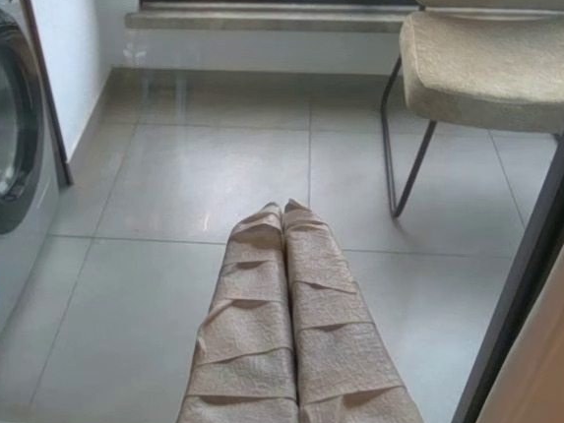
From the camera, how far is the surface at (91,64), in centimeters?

200.5 cm

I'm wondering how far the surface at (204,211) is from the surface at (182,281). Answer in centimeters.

27.1 cm

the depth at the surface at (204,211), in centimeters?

180.3 cm

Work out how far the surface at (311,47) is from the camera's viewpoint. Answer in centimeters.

217.2 cm

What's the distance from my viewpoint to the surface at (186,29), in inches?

84.5 in

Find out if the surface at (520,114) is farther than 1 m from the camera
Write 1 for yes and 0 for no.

1

